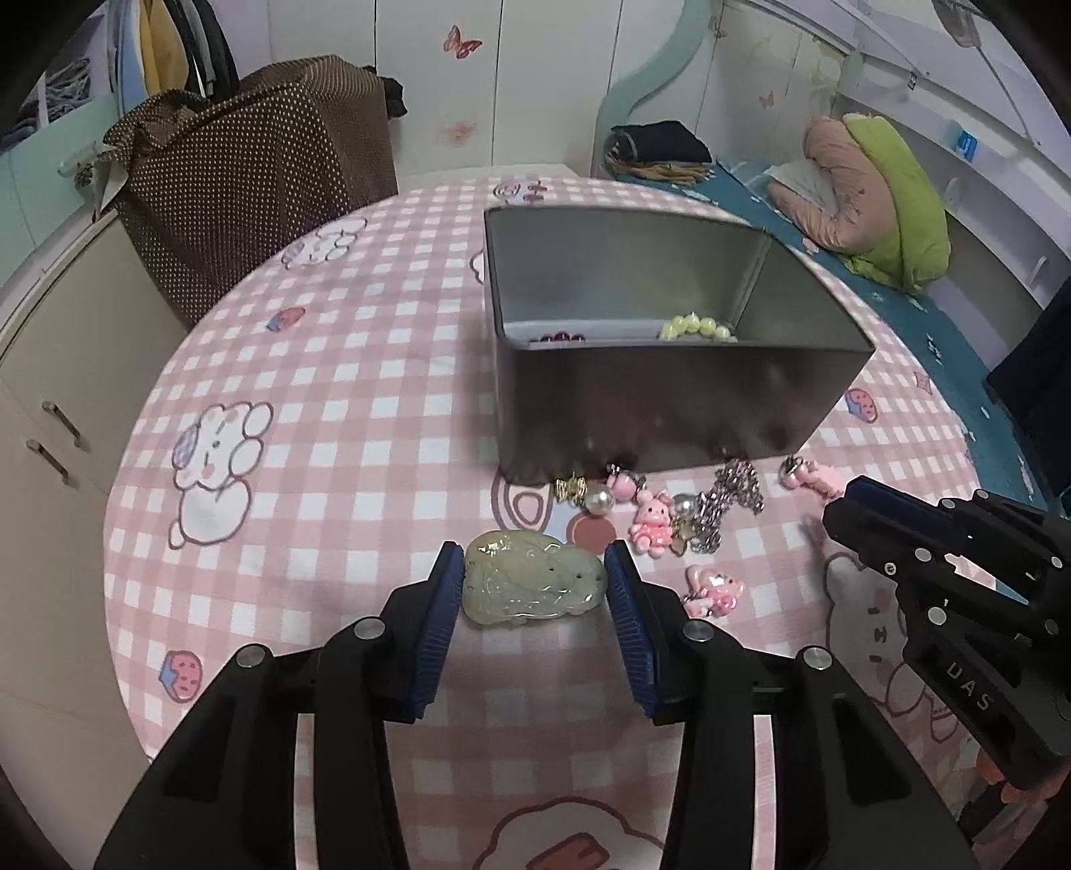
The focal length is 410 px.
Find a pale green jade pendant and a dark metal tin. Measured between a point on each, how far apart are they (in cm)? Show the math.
Pale green jade pendant: at (529, 583), depth ≈ 12.0 cm
Dark metal tin: at (670, 394), depth ≈ 12.3 cm
Difference in the image plane ≈ 7.2 cm
Depth difference = 12.3 - 12.0 = 0.3 cm
Straight-line distance = √(difference in the image plane² + depth difference²) = √(7.2² + 0.3²) = 7.2 cm
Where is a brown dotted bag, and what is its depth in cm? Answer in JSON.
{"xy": [260, 167], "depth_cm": 46.5}
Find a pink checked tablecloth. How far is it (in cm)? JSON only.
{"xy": [348, 375], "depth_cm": 18.5}
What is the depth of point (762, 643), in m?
0.12
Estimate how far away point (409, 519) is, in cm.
14.5
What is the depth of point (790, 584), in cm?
13.5
